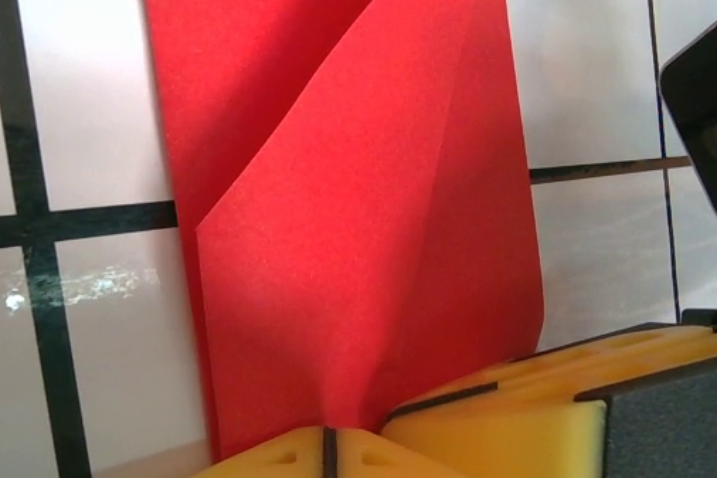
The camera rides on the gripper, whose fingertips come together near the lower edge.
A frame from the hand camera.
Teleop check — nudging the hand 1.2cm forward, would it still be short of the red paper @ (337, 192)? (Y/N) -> Y.
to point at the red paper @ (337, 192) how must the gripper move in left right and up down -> Go 0.1cm to the right and 3.7cm up.
